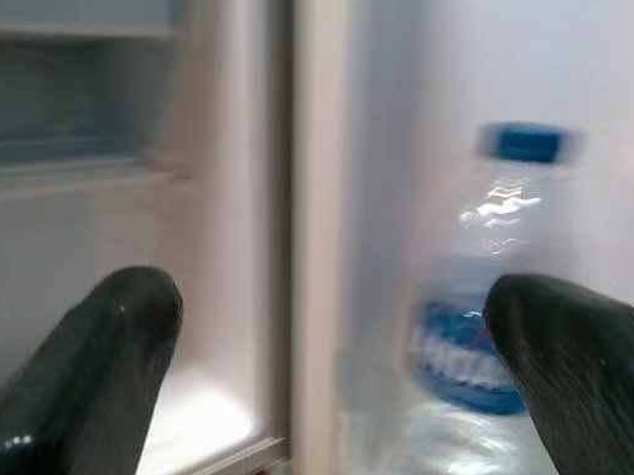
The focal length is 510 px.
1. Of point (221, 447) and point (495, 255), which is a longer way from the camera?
point (221, 447)
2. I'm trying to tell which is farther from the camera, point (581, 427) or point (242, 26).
point (242, 26)
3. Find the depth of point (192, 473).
34.2 centimetres
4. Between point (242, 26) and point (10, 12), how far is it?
12.7 centimetres
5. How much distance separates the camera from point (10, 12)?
27.0 centimetres
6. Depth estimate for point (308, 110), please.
25.5 centimetres
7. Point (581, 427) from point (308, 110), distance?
20.7 centimetres
